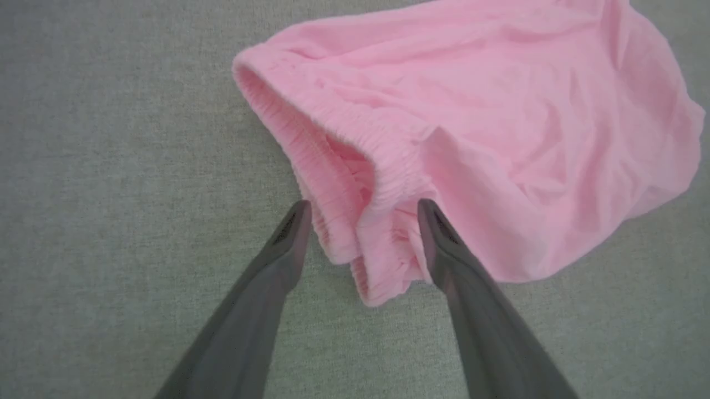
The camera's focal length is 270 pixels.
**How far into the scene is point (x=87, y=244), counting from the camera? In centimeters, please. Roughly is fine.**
Depth: 12 centimeters.

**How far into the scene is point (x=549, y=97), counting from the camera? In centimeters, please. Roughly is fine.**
Depth: 18 centimeters.

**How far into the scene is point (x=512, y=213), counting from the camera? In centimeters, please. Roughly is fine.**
Depth: 14 centimeters.

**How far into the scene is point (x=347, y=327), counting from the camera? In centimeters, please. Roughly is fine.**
Depth: 13 centimeters.

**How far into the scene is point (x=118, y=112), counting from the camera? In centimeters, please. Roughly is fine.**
Depth: 14 centimeters.

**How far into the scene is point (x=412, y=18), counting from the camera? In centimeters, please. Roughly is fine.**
Depth: 16 centimeters.

